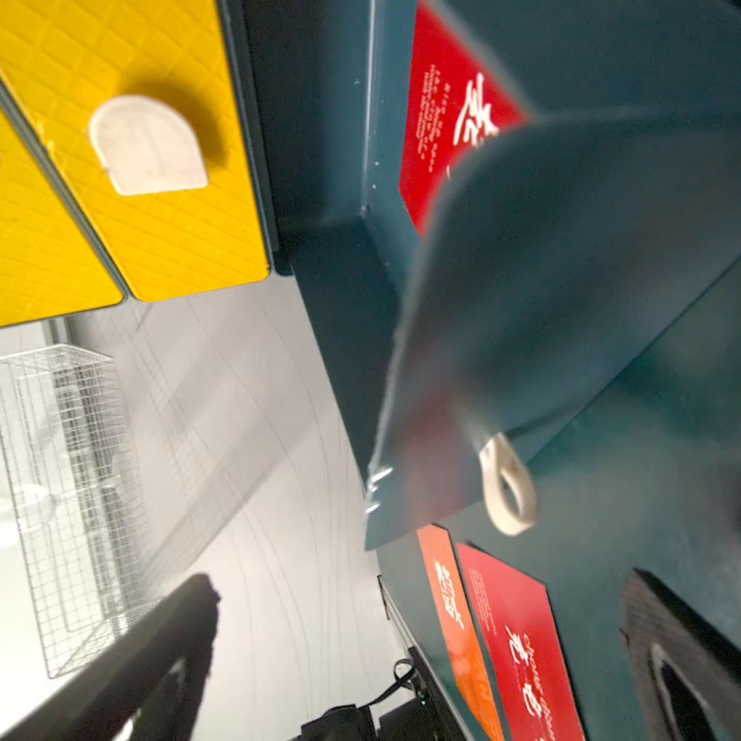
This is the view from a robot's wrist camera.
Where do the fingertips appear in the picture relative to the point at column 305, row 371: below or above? Below
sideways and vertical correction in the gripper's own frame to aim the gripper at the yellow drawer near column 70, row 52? Left: 4.4 in; up: 4.4 in
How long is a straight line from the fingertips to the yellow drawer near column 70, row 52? Roughly 7.5 in
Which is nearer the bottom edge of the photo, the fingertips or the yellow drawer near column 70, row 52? The fingertips
